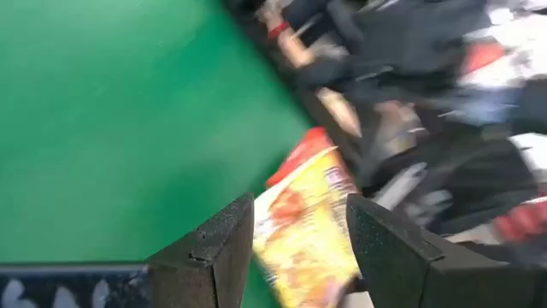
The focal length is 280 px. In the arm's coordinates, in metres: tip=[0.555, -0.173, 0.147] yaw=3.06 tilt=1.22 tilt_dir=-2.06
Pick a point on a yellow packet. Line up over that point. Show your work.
Yellow packet: pixel (308, 231)
Spot straight below the gripper: (142, 274)
Error right in the picture ≈ 0.103 m
Error up in the picture ≈ 0.047 m
Picture right, in the arm's axes = (cos(yaw), sin(yaw)) = (cos(3.06), sin(3.06)) = (-0.997, 0.082)
Picture up, in the arm's axes = (-sin(yaw), cos(yaw)) = (-0.082, -0.997)
Move = error right × picture right + error up × picture up = 0.103 × (-0.997, 0.082) + 0.047 × (-0.082, -0.997) = (-0.107, -0.038) m
Target = tip + move = (0.555, -0.173) + (-0.107, -0.038) = (0.448, -0.211) m
Length of the move = √((-0.107)² + (-0.038)²) = 0.114 m
Lined up before the move (within 0.02 m)? 0.114 ≥ 0.02, so no
